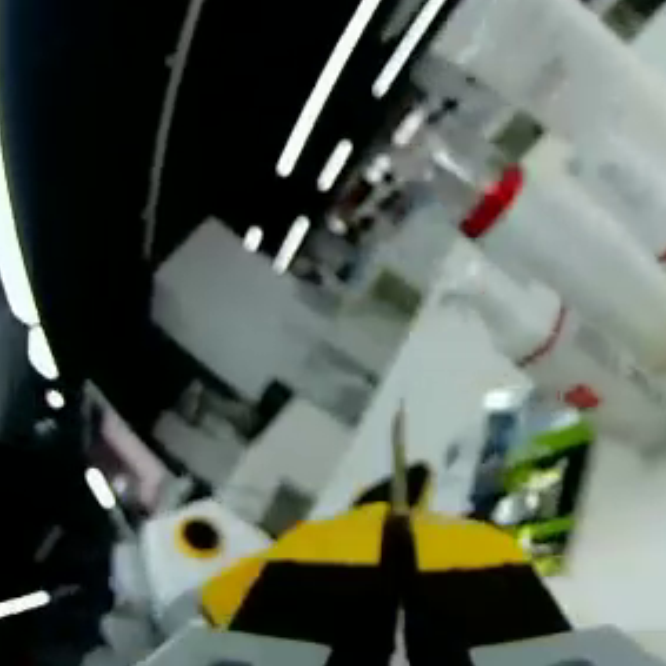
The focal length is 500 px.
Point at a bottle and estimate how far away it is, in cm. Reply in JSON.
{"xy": [537, 330], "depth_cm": 20.2}
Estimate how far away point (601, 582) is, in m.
0.177
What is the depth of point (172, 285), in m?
4.444
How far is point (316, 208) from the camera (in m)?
5.411
